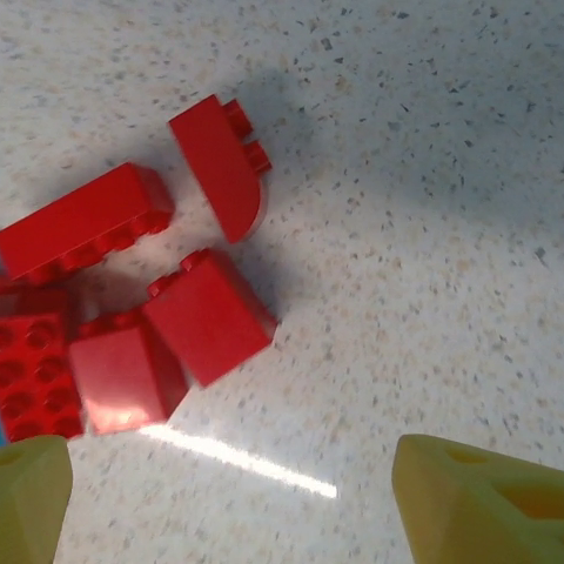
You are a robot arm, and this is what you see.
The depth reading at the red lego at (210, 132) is 15.5 cm.
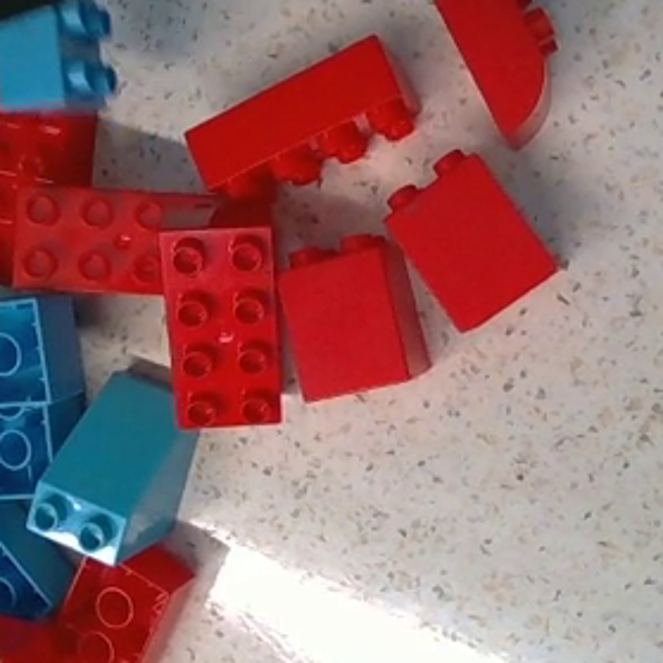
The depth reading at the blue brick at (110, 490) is 27.8 cm.
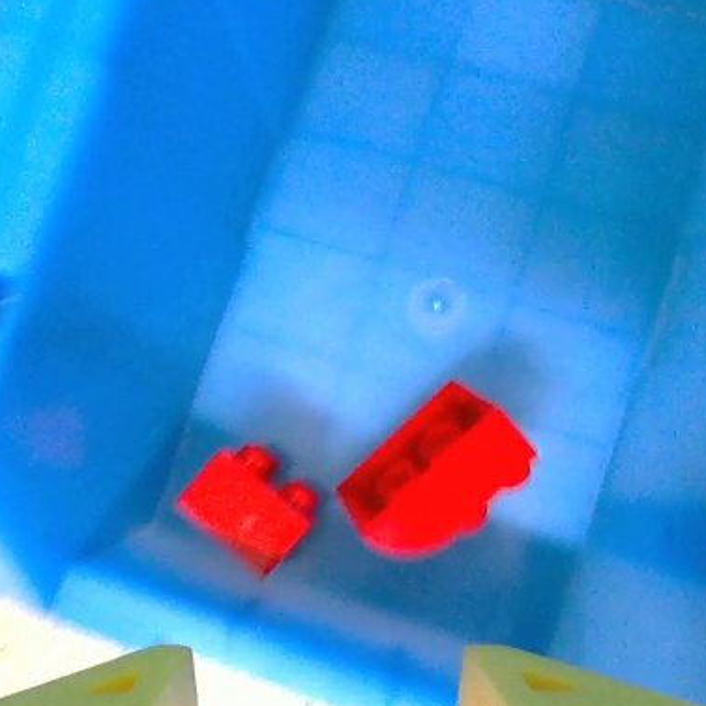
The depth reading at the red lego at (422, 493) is 18.6 cm.
